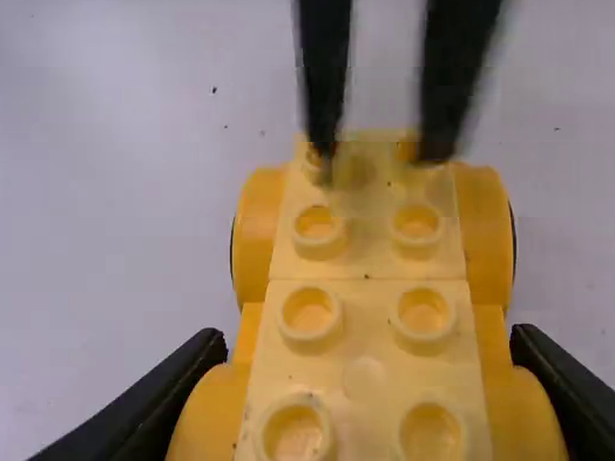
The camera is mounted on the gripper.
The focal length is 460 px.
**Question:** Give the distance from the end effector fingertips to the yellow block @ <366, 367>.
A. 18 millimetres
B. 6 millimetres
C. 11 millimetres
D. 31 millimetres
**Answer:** D.

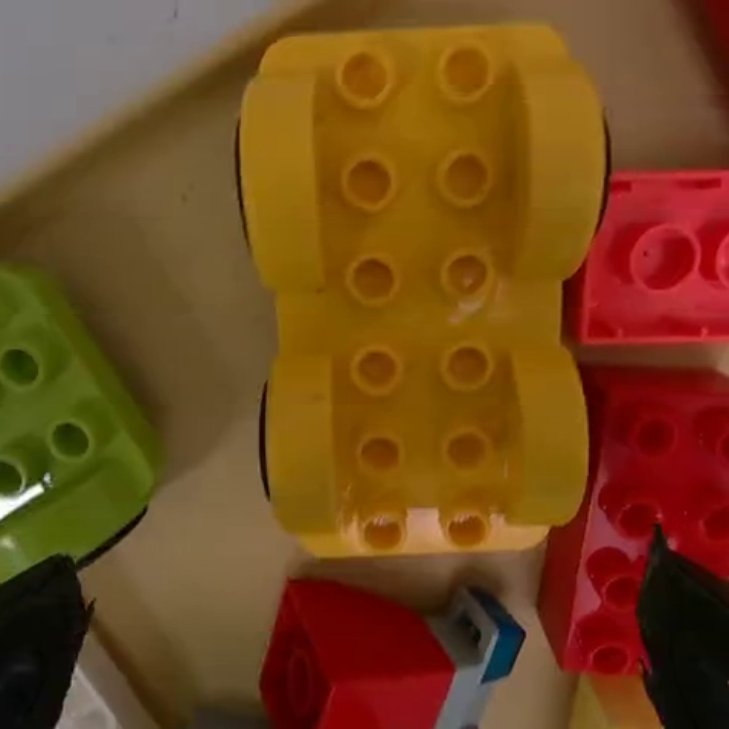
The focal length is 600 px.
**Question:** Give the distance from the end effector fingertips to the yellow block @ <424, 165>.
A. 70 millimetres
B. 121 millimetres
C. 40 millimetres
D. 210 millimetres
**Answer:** A.

